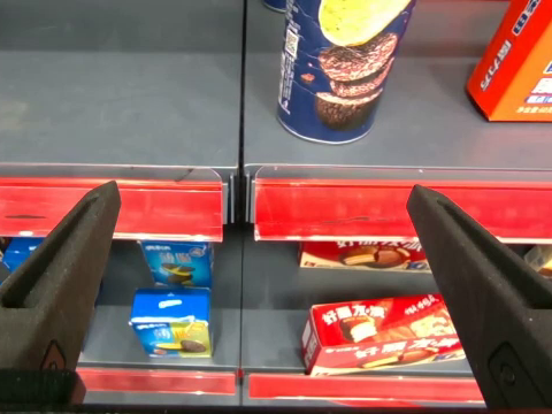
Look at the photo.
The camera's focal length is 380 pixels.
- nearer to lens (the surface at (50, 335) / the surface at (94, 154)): The surface at (50, 335)
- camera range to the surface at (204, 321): 0.45 m
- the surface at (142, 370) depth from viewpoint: 0.51 m
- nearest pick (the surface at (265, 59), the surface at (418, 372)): The surface at (265, 59)
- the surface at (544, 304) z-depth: 0.08 m
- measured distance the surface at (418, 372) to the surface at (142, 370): 0.38 m
